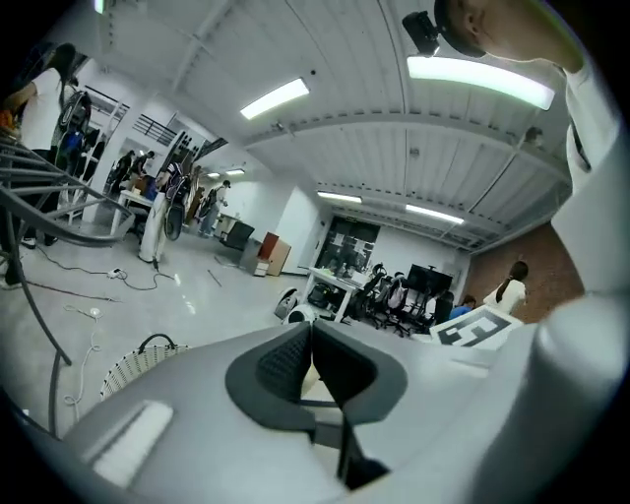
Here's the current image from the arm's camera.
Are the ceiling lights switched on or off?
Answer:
The ceiling lights are switched on.
camera to the spot at pixel (306, 157) distance pls
Answer:
10.0ft
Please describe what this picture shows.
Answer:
The picture shows a wide-angle view over a gripper with black jaws in a large indoor workspace, with several people, desks, office chairs and cables on a pale floor.
I need to know which of the glossy floor at (186, 294) and the spot at pixel (310, 174) is farther from the camera.
Answer:
The spot at pixel (310, 174)
What's the distance to the spot at pixel (359, 259) from the camera position?
Answer:
9.5ft
How far from the camera would you say the spot at pixel (259, 131) is?
Answer:
8.4ft
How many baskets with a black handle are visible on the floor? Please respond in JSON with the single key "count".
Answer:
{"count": 1}
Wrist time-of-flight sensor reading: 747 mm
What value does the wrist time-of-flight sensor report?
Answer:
The wrist time-of-flight sensor reports 747 mm.
